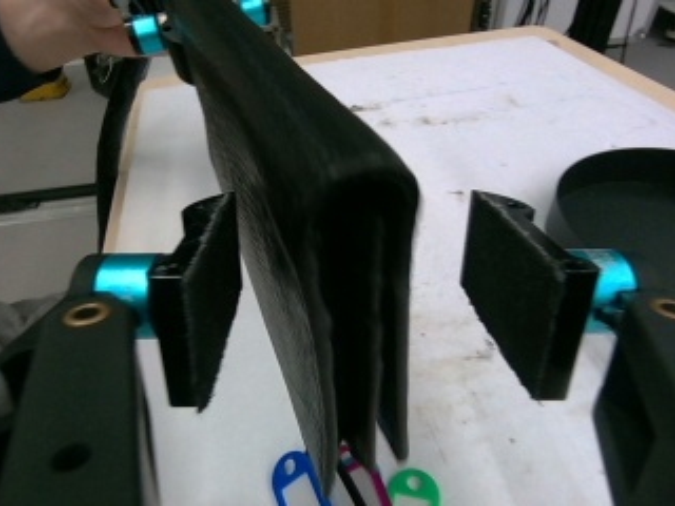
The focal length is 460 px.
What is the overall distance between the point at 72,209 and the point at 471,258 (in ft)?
5.315

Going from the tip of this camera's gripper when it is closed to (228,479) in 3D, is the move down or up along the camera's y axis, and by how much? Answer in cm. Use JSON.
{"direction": "down", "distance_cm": 9.4}

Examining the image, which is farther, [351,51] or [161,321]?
[351,51]

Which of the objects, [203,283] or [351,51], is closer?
[203,283]

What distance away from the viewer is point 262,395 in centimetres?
23.1

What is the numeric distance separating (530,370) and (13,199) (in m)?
1.750

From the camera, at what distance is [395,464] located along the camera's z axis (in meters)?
0.204

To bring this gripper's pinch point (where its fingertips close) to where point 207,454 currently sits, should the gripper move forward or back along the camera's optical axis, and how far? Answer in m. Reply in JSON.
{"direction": "forward", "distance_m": 0.096}

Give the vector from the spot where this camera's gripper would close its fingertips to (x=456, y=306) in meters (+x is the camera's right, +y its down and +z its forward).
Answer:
(0.066, 0.025, 0.158)

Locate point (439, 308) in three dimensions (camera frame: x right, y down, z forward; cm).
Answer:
(5.9, 3.3, 27.0)

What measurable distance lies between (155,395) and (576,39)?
4.777 feet

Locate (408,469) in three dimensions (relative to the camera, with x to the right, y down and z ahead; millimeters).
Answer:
(31, 95, 203)

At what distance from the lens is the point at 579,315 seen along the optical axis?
0.077 metres

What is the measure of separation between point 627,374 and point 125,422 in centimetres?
7.3

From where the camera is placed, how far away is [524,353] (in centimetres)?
8.8

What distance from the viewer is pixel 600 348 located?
0.248 meters

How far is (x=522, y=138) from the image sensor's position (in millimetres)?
414

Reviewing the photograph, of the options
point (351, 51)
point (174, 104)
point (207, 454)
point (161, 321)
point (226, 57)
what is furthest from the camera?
point (351, 51)

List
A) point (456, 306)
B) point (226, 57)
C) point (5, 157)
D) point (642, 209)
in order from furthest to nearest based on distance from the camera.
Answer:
point (5, 157)
point (642, 209)
point (456, 306)
point (226, 57)

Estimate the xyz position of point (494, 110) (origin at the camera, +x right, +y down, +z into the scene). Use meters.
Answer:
(0.153, -0.139, 0.454)

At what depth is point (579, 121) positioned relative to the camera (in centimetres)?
43.3

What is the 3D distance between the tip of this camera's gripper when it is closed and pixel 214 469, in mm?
142

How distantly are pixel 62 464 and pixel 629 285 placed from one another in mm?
88

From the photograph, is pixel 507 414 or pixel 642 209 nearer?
pixel 507 414

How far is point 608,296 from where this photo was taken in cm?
8.0

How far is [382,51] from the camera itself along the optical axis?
0.604 m

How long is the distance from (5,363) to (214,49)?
10.4cm
